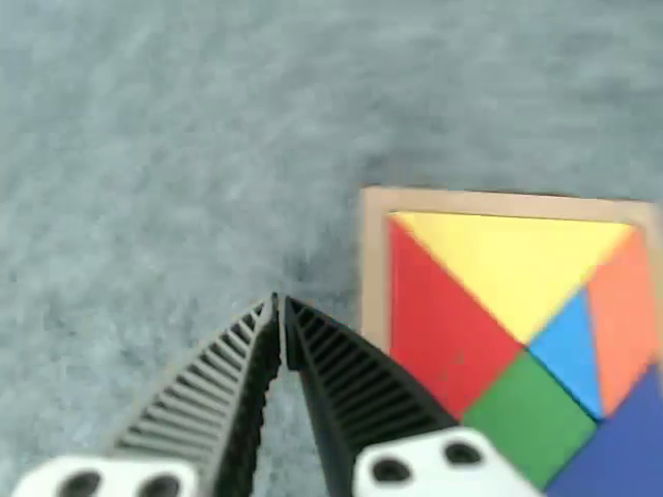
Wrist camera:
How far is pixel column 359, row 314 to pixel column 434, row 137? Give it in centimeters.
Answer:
7.1 cm
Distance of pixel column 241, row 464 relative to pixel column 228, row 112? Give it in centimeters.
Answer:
13.5 cm
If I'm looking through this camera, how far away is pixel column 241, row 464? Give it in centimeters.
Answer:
8.8 cm
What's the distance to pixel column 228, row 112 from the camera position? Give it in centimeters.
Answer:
18.3 cm
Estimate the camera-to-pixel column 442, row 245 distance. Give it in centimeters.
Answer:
16.1 cm
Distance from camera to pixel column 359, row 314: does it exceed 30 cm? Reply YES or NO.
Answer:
NO
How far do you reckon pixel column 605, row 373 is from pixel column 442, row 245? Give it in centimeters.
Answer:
6.6 cm
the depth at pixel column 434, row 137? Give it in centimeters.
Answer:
17.4 cm
